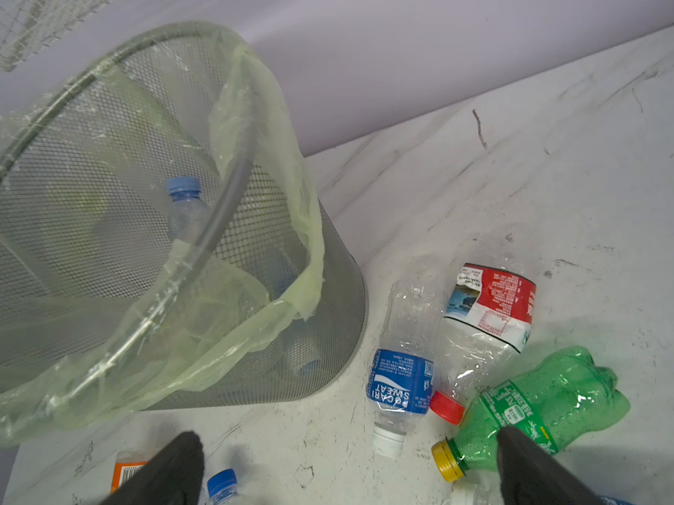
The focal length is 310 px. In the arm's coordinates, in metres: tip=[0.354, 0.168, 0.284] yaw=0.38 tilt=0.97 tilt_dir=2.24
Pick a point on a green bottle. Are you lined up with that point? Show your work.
Green bottle: at (545, 402)
Where the gripper would land if lowered vertically: (445, 435)
Gap right in the image ≈ 0.087 m
Gap up in the image ≈ 0.024 m
Image right, in the arm's axes = (cos(yaw), sin(yaw)) = (cos(0.38), sin(0.38)) = (0.929, 0.371)
Image up, in the arm's axes = (-sin(yaw), cos(yaw)) = (-0.371, 0.929)
Move = gap right * image right + gap up * image up = 0.087 * (0.929, 0.371) + 0.024 * (-0.371, 0.929) = (0.072, 0.055) m
Goal = tip + move = (0.354, 0.168) + (0.072, 0.055) = (0.426, 0.223) m
Distance to move = sqrt(0.072^2 + 0.055^2) = 0.091 m
Lined up (within 0.02 m)? 0.091 >= 0.02, so no
